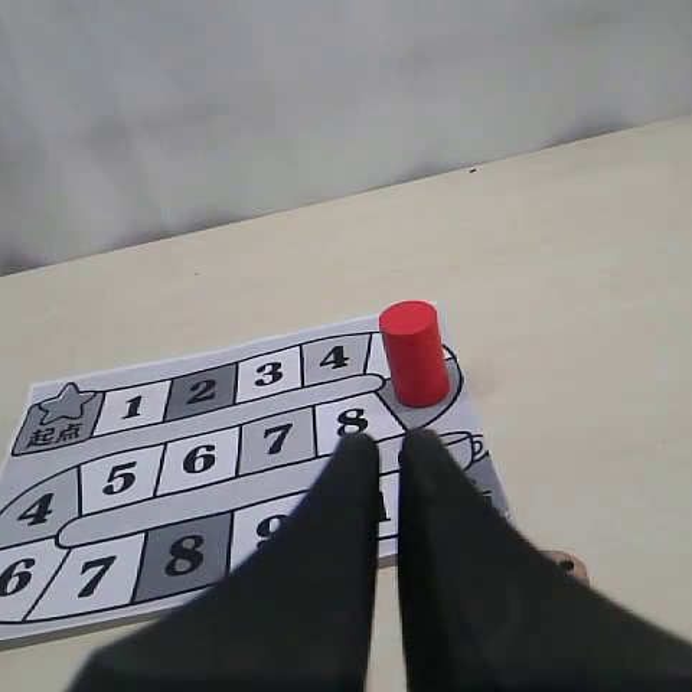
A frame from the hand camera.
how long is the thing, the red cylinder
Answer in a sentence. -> I'd put the red cylinder at 6.1 cm.
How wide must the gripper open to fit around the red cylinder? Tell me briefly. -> The red cylinder: about 3.1 cm.
